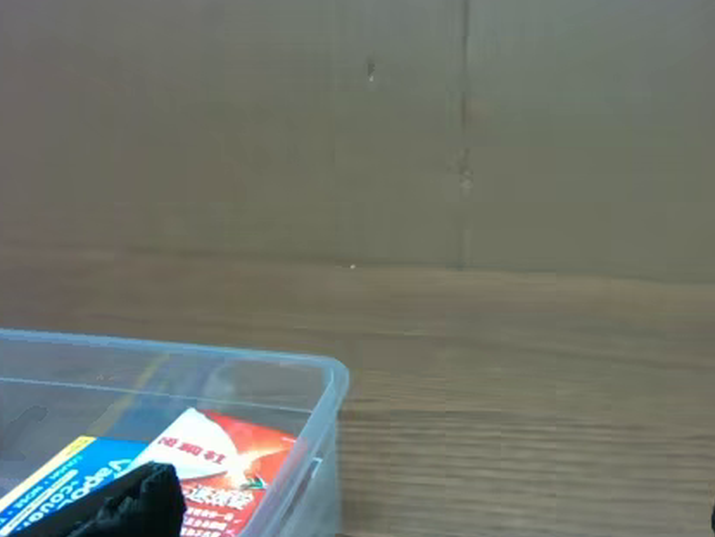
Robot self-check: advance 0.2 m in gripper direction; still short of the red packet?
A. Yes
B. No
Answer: B.
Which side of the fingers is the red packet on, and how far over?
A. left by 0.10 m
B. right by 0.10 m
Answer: A.
